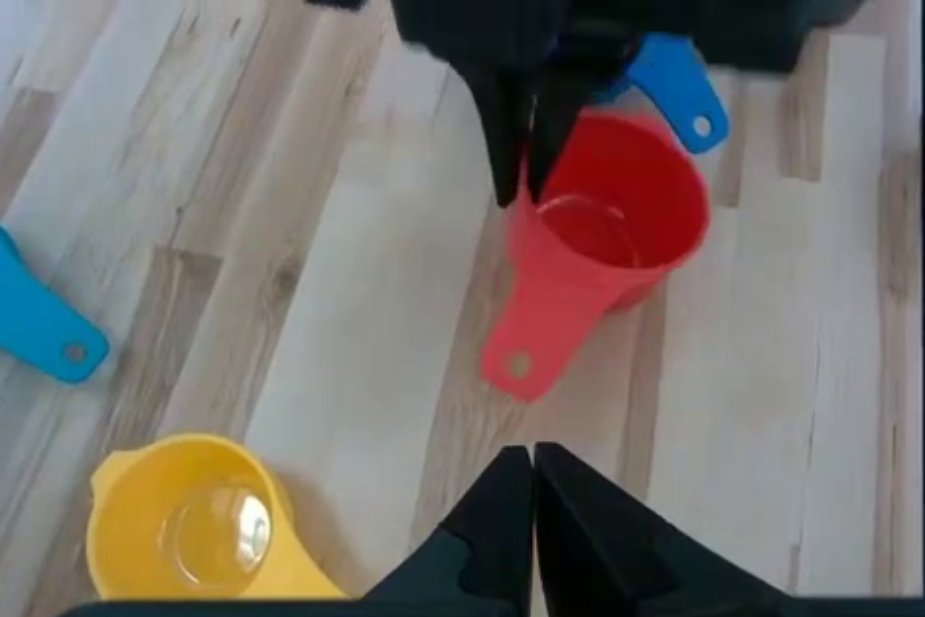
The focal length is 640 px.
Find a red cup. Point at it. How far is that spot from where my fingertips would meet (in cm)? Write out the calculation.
Where the fingertips would meet: at (531, 474), depth ≈ 11.0 cm
Red cup: at (612, 229), depth ≈ 33.5 cm
Forward = object depth - fingertip depth = 33.5 - 11.0 = 22.5 cm
Right of the fingertips ≈ 6.4 cm
Down from the fingertips ≈ -8.9 cm
Straight-line distance = √(forward² + right² + down²) = √(22.5² + 6.4² + (-8.9)²) = 25.0 cm
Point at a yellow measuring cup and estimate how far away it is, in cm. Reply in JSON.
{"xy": [192, 519], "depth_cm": 29.7}
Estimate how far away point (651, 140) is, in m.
0.299
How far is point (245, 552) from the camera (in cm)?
29.3
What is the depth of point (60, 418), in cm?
31.7
